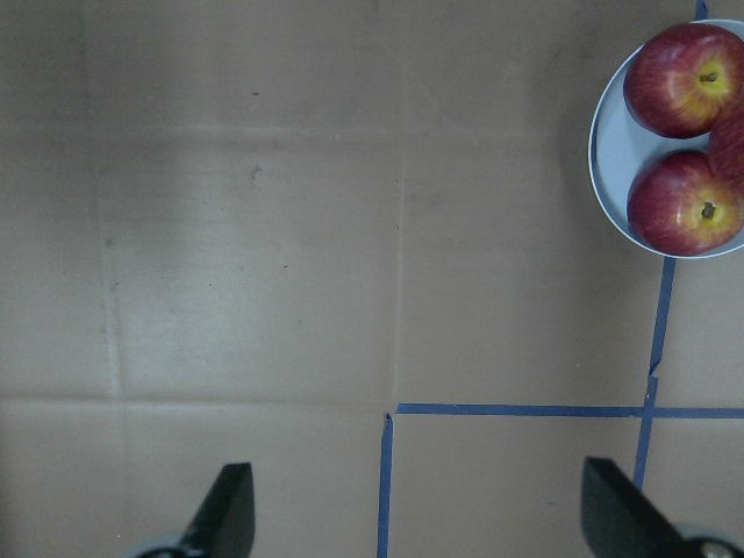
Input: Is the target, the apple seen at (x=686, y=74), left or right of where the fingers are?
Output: right
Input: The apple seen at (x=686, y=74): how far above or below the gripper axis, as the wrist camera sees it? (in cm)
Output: up 17.5
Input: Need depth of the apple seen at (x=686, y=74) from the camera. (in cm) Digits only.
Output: 36.3
